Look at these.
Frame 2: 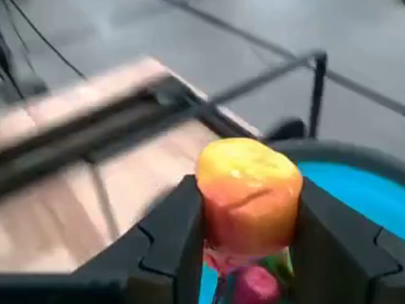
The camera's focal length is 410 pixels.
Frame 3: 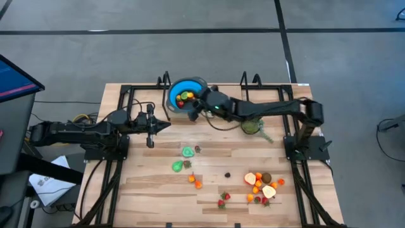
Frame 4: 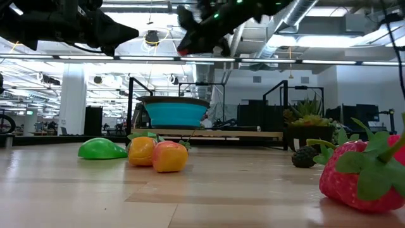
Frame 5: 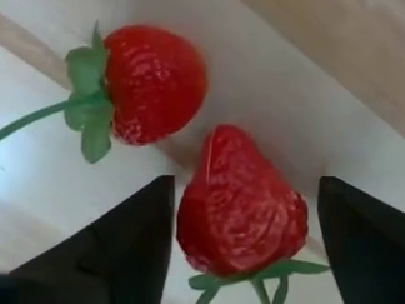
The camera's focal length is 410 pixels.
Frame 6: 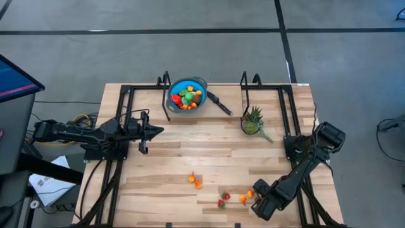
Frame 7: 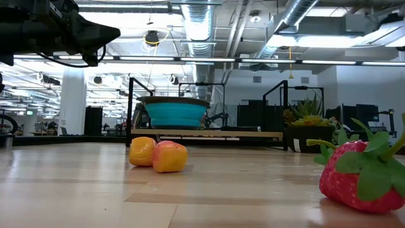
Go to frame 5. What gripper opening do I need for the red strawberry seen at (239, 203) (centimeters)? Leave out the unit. 2.8
